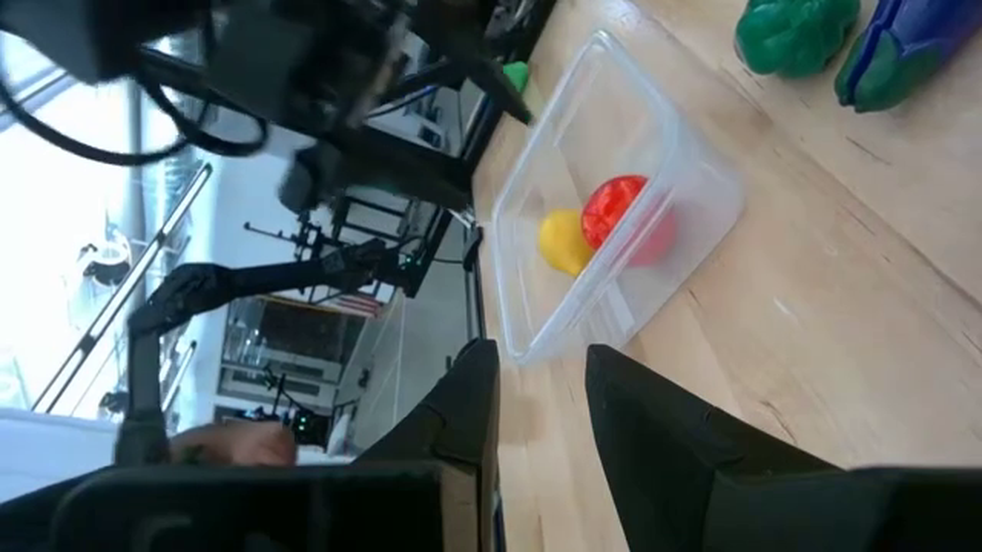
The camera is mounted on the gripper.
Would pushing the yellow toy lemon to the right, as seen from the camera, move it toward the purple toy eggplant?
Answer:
yes
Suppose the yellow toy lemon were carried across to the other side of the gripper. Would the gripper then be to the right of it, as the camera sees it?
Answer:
yes
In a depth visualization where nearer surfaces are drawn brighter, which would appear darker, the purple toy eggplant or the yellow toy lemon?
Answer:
the yellow toy lemon
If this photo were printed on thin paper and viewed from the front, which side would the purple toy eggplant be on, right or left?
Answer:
right
